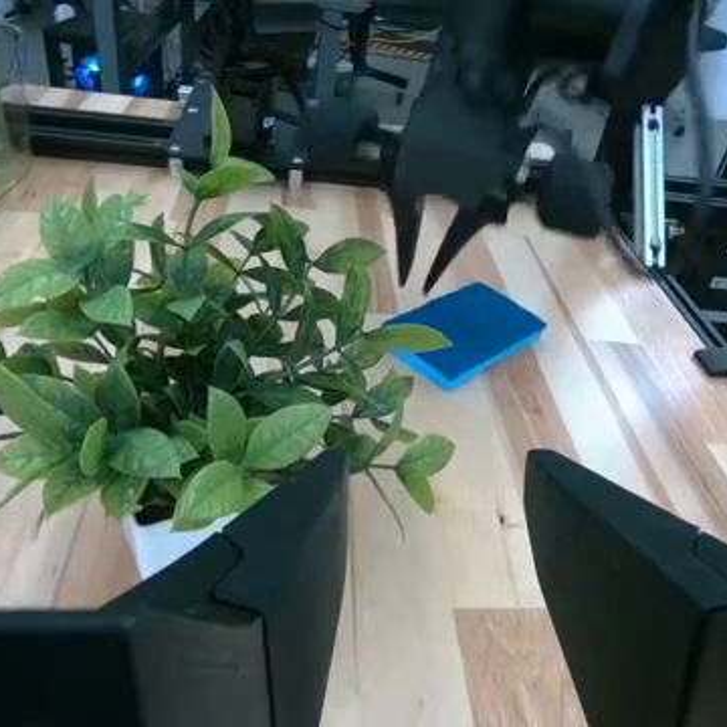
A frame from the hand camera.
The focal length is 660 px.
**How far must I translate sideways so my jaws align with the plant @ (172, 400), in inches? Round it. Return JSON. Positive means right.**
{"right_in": -3}

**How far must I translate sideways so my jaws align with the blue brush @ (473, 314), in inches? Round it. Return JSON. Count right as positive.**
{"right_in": 2}

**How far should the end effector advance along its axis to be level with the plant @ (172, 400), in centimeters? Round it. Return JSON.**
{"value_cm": 9}

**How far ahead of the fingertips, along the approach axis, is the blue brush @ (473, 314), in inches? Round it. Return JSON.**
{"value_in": 13}

